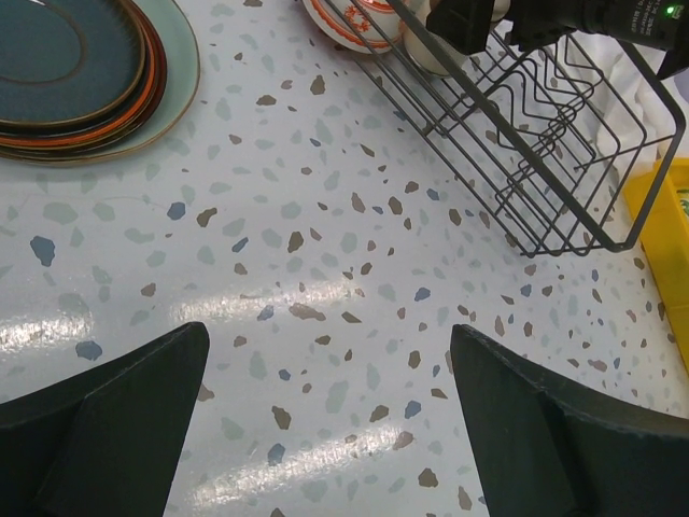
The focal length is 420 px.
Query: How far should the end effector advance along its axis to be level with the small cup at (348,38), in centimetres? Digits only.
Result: 33.6
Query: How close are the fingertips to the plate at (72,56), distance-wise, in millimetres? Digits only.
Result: 270
